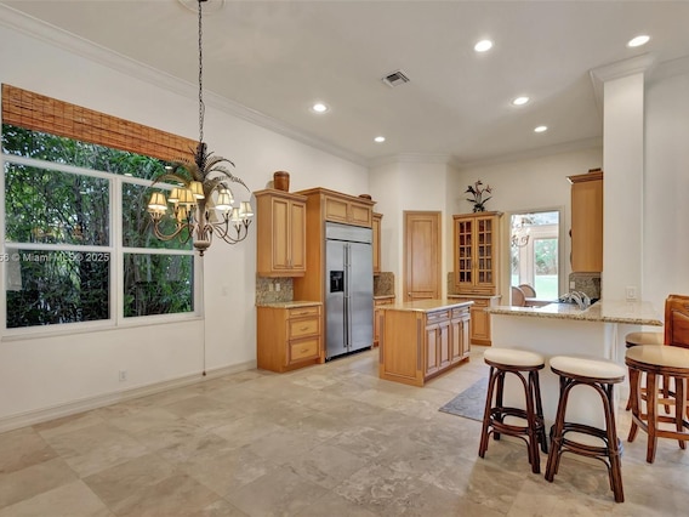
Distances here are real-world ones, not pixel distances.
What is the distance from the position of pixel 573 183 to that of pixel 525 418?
3007mm

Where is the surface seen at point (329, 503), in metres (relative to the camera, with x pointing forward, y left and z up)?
(2.12, 0.09, -1.41)

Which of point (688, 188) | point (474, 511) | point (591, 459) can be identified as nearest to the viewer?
point (474, 511)

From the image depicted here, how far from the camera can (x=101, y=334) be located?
3591 mm

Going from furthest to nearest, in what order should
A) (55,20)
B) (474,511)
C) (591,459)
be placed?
(55,20), (591,459), (474,511)

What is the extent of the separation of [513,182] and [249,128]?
187 inches

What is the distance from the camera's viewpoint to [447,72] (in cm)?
394

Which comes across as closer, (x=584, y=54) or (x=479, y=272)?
(x=584, y=54)

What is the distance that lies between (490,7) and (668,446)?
11.9 feet

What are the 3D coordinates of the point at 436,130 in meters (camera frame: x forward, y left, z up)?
(5.65, -1.41, 1.96)

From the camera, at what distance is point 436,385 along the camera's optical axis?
14.0 ft

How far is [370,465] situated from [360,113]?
4204 mm

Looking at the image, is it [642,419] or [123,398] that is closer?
[642,419]

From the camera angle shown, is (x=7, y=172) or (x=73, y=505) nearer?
(x=73, y=505)

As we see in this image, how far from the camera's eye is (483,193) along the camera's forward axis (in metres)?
7.12

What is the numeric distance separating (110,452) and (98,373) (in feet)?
3.72

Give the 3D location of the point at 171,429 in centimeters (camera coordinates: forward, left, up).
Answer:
(309, 145, -143)

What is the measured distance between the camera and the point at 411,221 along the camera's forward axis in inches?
269

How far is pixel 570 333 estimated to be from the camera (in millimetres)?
2723

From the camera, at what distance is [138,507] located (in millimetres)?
2065

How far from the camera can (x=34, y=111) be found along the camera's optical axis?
3.19m

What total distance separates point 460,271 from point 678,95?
3.90 m

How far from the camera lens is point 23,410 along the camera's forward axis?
3.11m
